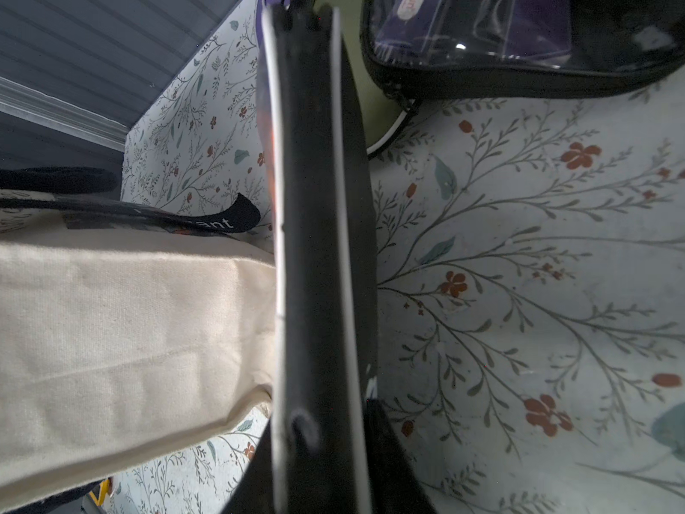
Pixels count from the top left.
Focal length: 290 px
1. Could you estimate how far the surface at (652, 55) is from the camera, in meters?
Roughly 0.136 meters
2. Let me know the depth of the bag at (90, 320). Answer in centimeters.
Roughly 16.2 centimeters
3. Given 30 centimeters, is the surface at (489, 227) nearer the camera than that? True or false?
True
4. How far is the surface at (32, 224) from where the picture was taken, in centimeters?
Roughly 16.4 centimeters
